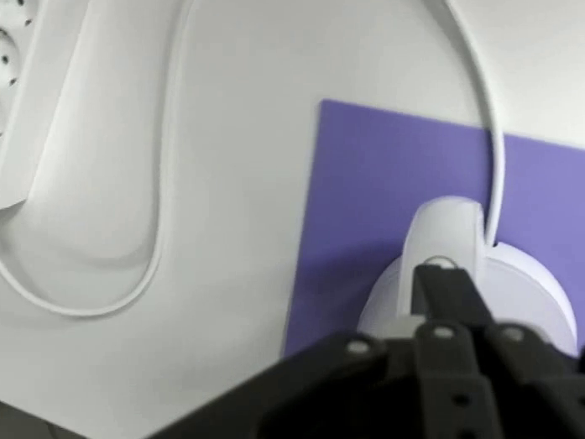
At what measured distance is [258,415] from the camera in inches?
3.88

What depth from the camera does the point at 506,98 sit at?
350 millimetres

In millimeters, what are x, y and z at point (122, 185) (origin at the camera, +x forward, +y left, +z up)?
(455, 122, 25)

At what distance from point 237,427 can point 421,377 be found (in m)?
0.03

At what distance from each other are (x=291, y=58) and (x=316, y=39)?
0.02 metres

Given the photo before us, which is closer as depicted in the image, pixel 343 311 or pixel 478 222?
pixel 478 222

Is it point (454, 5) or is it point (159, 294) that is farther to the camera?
point (159, 294)

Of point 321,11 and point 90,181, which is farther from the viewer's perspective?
point 90,181

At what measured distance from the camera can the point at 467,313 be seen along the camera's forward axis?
13.7cm

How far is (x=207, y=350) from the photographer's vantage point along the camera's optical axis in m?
0.47

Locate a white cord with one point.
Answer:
(165, 145)

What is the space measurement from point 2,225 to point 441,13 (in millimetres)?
368

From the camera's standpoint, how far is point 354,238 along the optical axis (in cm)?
40.5

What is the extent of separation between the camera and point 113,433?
20.87 inches

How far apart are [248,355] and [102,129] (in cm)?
19.4

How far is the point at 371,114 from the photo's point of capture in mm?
378

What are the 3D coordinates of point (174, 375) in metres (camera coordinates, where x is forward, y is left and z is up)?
(0.489, 0.092, -0.123)

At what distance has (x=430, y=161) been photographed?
374 millimetres

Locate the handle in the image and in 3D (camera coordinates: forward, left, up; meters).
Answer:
(446, 226), at (0.253, -0.064, -0.003)
